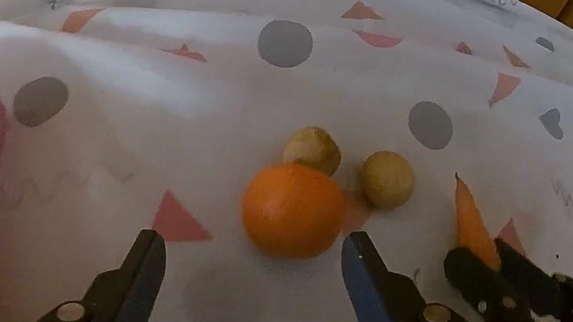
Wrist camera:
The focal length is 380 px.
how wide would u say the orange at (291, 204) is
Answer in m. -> approx. 0.038 m
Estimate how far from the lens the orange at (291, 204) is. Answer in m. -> approx. 0.130 m
